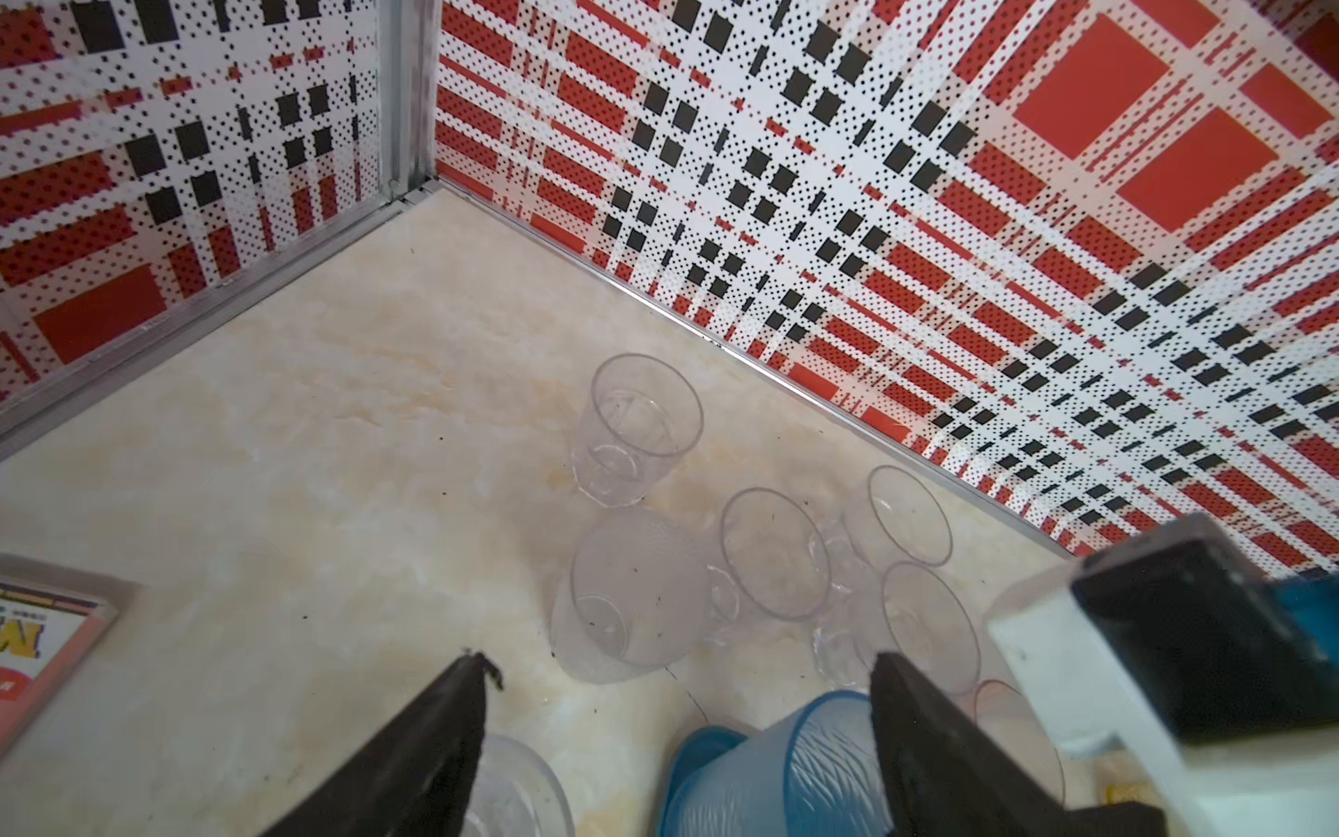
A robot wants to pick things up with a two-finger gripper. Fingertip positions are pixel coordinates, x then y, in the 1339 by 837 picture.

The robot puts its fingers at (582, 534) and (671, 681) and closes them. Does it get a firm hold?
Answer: Yes

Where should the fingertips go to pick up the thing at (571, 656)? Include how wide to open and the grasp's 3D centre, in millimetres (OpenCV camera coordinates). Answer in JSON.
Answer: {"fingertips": [[574, 538], [678, 673]], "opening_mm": 90, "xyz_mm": [-29, 100, 265]}

